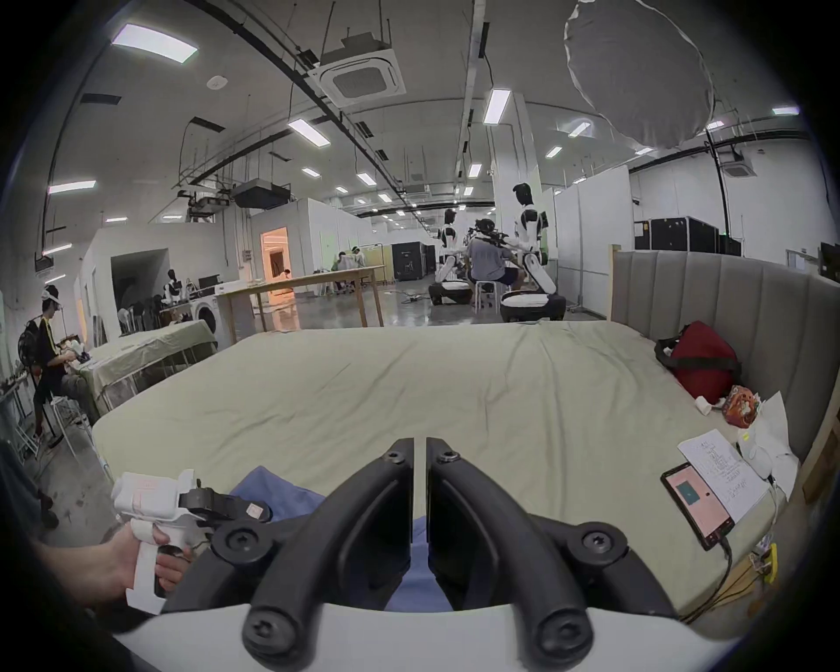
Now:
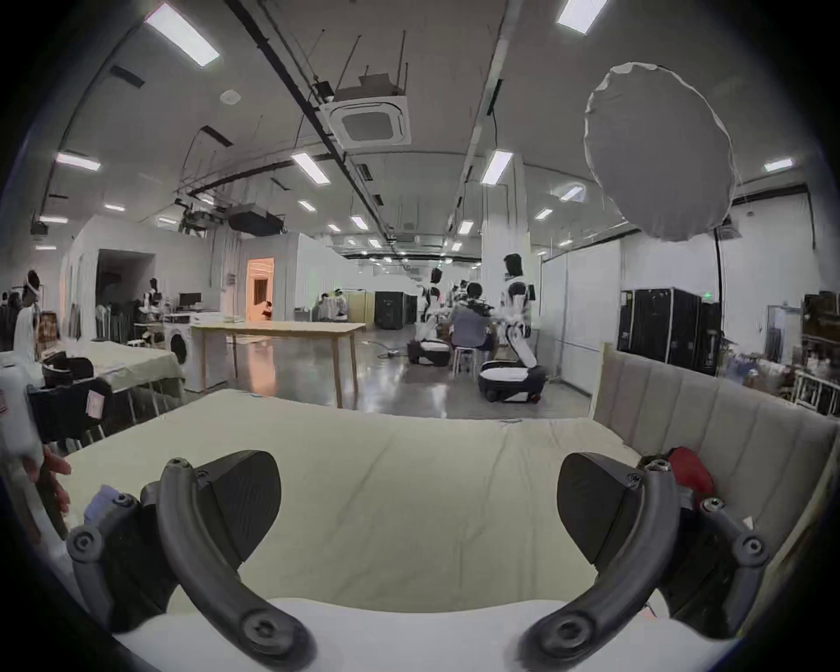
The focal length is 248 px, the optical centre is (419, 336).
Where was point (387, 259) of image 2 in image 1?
[400, 212]
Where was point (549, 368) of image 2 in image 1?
[570, 299]
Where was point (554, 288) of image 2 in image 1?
[568, 217]
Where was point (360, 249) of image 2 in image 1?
[371, 206]
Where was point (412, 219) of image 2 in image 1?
[419, 169]
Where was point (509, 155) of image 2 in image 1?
[508, 93]
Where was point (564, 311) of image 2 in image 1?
[580, 240]
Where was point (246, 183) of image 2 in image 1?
[245, 161]
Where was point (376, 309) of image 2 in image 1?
[394, 262]
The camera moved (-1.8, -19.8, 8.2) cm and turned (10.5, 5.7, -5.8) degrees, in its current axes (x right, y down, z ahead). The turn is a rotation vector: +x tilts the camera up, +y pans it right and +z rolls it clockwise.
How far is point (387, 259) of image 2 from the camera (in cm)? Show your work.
Same point in image 1: (400, 212)
Lens distortion: too large to triangulate
Depth by eye ~ 805.7 cm
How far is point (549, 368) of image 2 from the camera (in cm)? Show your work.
Same point in image 1: (570, 299)
Lens distortion: too large to triangulate
Depth by eye ~ 335.0 cm
